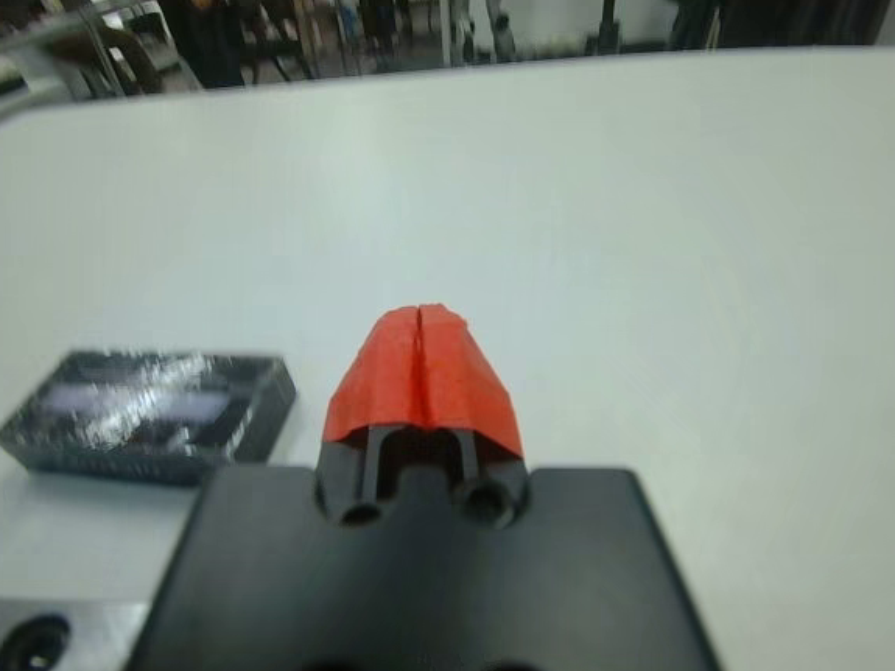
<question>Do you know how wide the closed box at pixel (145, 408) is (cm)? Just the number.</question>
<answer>5.9</answer>
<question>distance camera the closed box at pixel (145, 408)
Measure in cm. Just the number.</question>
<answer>18.6</answer>
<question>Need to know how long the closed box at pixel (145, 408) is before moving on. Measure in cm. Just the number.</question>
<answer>11.3</answer>
